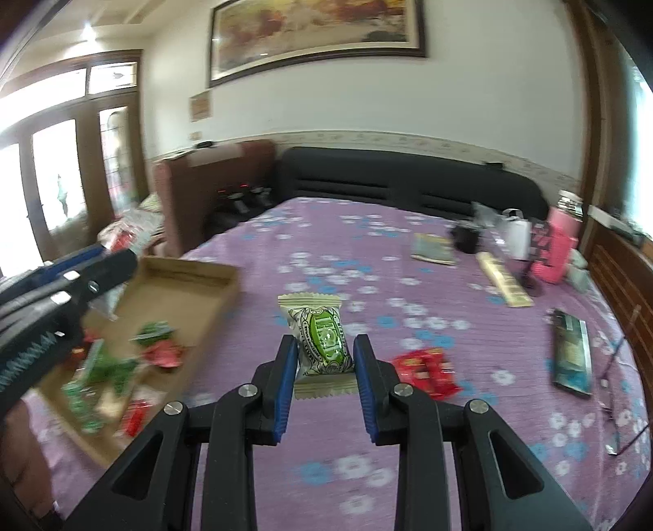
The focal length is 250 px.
Compare the surface at (212, 303) with the surface at (385, 114): which one is closer to the camera?
A. the surface at (212, 303)
B. the surface at (385, 114)
A. the surface at (212, 303)
How far does the surface at (407, 139) lie from the point of view of this shot?
A. 1.41 meters
B. 0.73 meters
A. 1.41 meters
How distant is the surface at (407, 139) from the surface at (499, 102)?
A. 0.73 meters
B. 0.18 meters
C. 0.28 meters
D. 0.45 meters
A. 0.73 meters
Let me know whether the surface at (499, 102) is farther from the camera than 2 meters.
A. No
B. Yes
A. No
How far does the camera sit from the surface at (448, 145)?
A. 0.78 meters
B. 2.23 meters
C. 3.77 meters
D. 1.32 meters
D. 1.32 meters
How far off is the surface at (200, 114) from whoever took this picture?
A. 3.18 meters
B. 1.87 meters
B. 1.87 meters
What's the distance to the surface at (418, 270) from the camera position?
A. 0.87 meters
B. 0.40 meters
C. 1.91 meters
D. 0.18 meters
B. 0.40 meters
